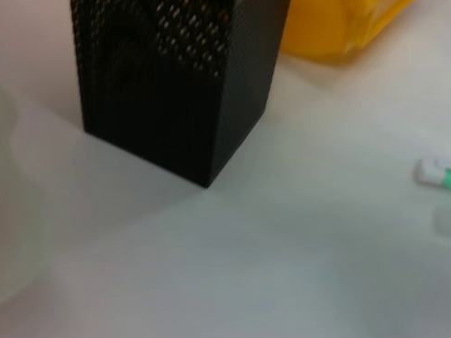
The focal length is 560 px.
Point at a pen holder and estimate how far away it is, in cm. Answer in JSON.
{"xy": [177, 57], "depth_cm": 22.5}
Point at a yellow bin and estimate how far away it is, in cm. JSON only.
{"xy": [334, 17], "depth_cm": 31.4}
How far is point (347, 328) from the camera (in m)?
0.243
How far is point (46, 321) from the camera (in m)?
0.222
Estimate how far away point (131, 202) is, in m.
0.264
